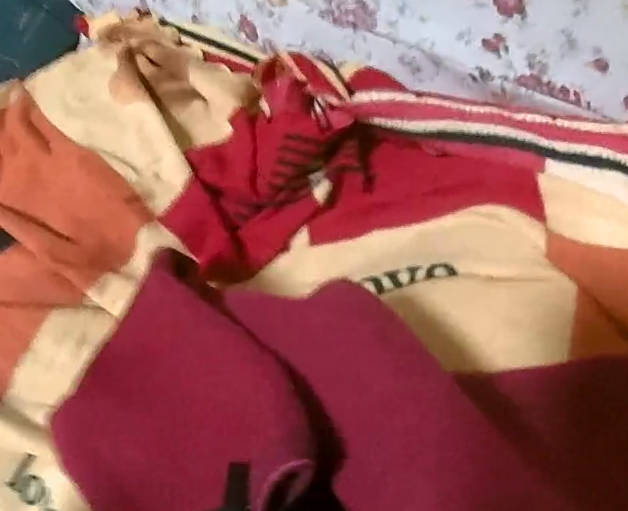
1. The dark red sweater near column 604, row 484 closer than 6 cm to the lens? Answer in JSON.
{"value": false}
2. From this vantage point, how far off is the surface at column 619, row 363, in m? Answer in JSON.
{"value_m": 0.111}
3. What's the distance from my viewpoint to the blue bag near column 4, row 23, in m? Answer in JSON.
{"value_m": 0.537}
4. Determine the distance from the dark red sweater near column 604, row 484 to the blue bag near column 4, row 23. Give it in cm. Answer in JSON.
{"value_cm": 85.3}
